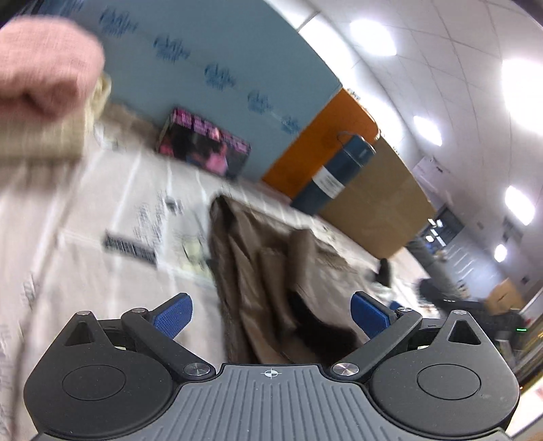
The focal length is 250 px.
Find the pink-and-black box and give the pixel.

(203,145)

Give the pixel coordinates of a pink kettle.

Not found.

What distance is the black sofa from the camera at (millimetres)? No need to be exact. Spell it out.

Not in frame.

